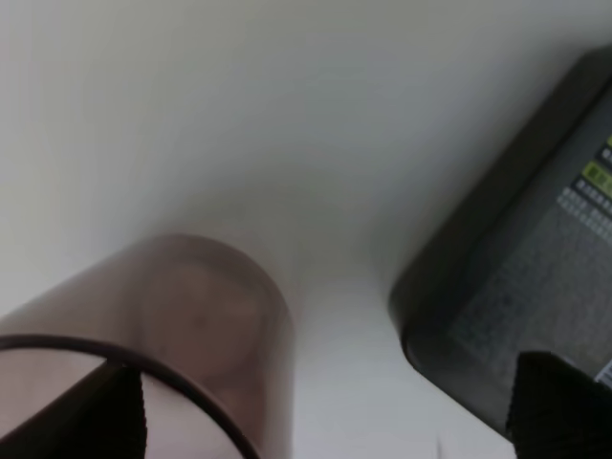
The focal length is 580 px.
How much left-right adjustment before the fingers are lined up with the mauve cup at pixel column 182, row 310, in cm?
Probably 4.3 cm left.

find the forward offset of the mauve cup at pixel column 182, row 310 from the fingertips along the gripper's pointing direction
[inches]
Roughly 2.1 in.

